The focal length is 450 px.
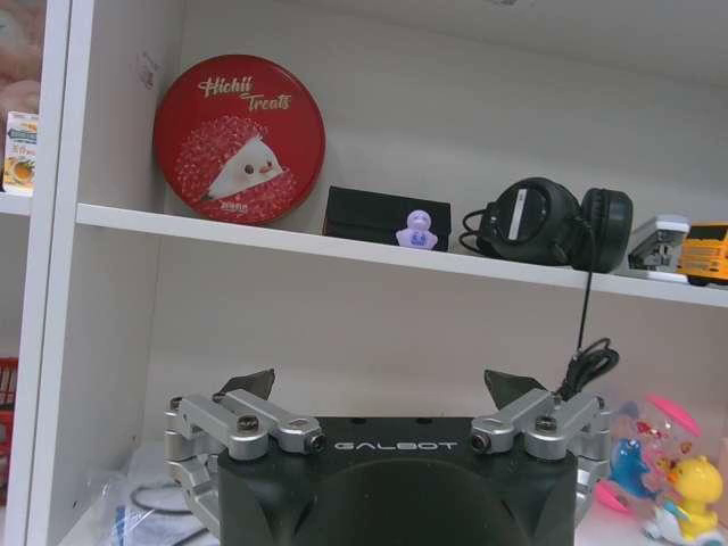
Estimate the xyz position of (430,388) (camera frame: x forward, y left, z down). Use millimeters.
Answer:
(688, -111, 175)

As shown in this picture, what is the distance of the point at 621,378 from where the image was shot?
72.0 cm

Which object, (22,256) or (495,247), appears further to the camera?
(22,256)

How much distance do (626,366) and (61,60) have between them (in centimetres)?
84.2

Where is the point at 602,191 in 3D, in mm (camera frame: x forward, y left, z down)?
(499, -275, -95)

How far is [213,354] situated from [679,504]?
661 millimetres

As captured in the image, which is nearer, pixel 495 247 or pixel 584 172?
pixel 495 247

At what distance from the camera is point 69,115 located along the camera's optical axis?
386mm

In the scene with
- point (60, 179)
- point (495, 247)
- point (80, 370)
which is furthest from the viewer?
point (495, 247)

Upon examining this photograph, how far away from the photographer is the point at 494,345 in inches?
27.27

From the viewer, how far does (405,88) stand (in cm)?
64.1

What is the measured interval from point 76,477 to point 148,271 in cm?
25.5

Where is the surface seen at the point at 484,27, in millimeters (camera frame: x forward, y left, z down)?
(608, -173, -343)

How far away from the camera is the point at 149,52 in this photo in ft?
1.66

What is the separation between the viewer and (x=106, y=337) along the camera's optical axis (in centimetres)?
48.8

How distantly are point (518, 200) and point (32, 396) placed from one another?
1.712ft

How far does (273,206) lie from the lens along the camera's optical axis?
1.854 ft

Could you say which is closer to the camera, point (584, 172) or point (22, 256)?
point (22, 256)

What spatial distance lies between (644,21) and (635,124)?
0.581 feet

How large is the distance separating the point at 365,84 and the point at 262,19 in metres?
0.17

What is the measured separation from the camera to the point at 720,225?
1.814ft

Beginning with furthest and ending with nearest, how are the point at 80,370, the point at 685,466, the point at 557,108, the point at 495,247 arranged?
the point at 557,108 > the point at 685,466 > the point at 495,247 > the point at 80,370

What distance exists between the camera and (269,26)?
24.08 inches
